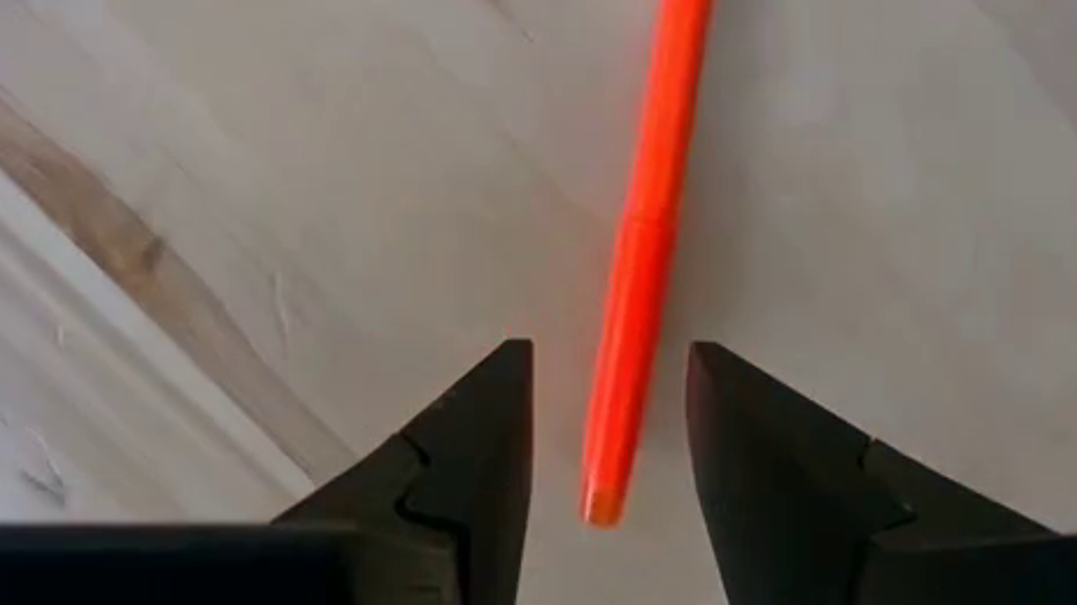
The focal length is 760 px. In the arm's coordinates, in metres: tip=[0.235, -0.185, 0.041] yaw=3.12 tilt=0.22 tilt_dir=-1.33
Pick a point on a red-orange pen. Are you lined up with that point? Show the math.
Red-orange pen: pixel (650, 219)
Spot straight below the gripper: (618, 314)
Gap right in the picture: about 0.006 m
Gap up in the picture: about 0.019 m
Picture right, in the arm's axes = (cos(yaw), sin(yaw)) = (cos(3.12), sin(3.12)) = (-1.000, 0.022)
Picture up, in the arm's axes = (-sin(yaw), cos(yaw)) = (-0.022, -1.000)
Move = gap right * picture right + gap up * picture up = 0.006 * (-1.000, 0.022) + 0.019 * (-0.022, -1.000) = (-0.006, -0.019) m
Goal = tip + move = (0.235, -0.185) + (-0.006, -0.019) = (0.229, -0.204) m
Length of the move = sqrt((-0.006)^2 + (-0.019)^2) = 0.01992 m
Lined up (within 0.02 m)? 0.01992 < 0.02, so yes
